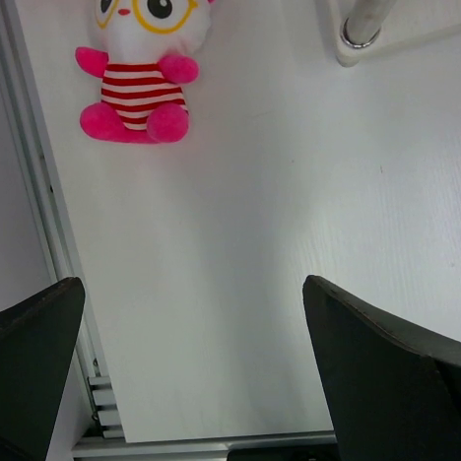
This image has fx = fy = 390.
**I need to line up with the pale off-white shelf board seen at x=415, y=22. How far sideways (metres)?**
It's 0.176 m to the right.

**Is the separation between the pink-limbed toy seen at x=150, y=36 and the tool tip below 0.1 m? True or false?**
False.

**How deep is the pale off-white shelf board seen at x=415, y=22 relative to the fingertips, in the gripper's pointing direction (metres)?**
Something like 0.246 m.

